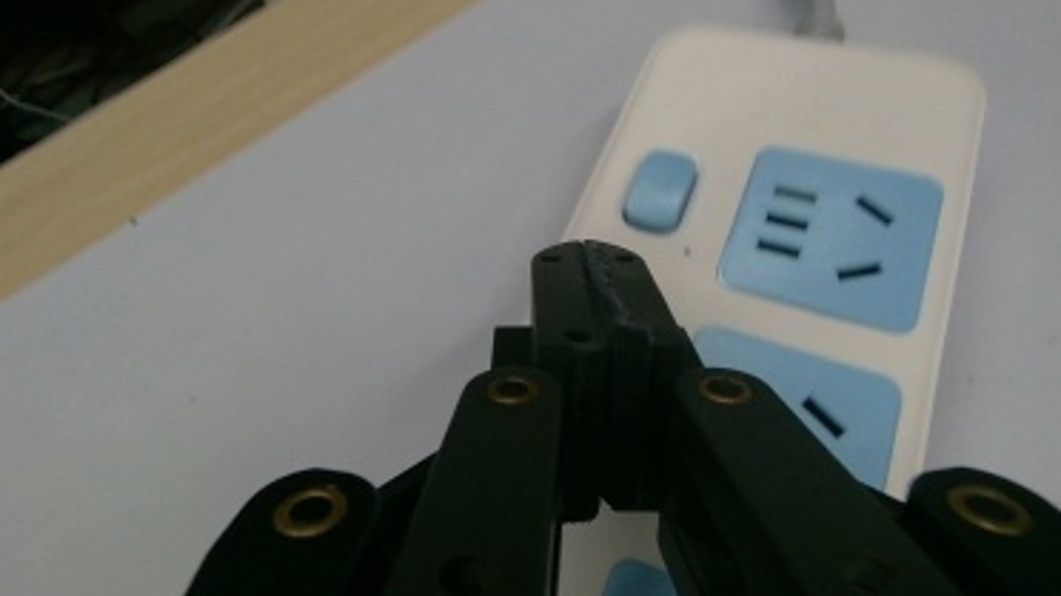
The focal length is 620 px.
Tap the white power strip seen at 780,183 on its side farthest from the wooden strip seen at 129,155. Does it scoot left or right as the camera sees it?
left
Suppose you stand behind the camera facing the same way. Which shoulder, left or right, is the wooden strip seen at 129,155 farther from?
right
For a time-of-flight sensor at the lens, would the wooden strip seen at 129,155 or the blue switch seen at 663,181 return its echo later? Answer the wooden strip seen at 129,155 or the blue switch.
the wooden strip
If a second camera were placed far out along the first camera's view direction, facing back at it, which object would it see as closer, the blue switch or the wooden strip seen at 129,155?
the wooden strip
